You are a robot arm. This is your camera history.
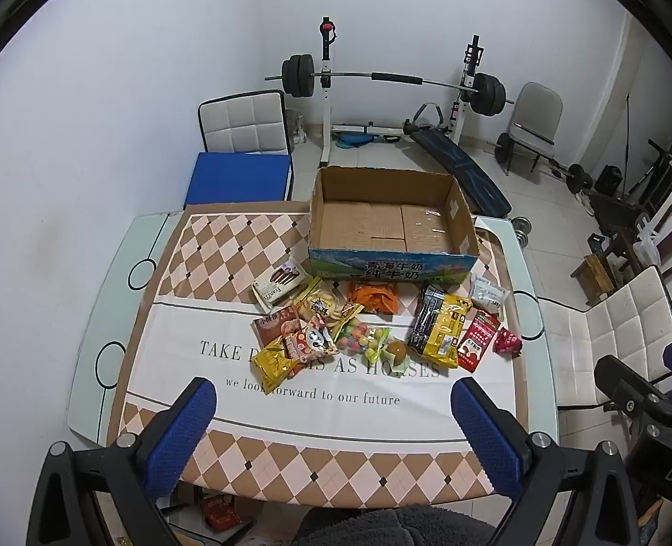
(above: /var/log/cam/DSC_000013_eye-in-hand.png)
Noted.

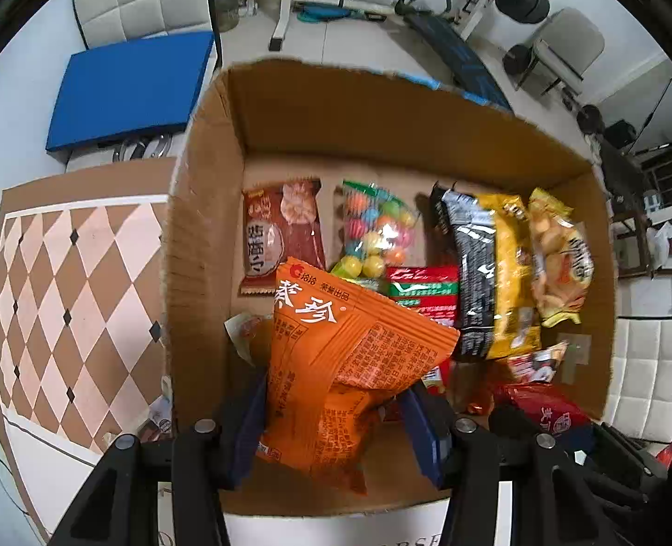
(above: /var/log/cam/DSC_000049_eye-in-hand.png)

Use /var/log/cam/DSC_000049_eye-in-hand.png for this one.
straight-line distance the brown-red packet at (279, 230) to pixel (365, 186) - 8 cm
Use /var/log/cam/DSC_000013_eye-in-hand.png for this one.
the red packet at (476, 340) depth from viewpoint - 53 cm
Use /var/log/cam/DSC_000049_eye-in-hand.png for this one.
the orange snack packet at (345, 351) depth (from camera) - 9 cm
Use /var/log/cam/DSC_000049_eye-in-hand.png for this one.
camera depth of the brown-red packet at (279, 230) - 21 cm
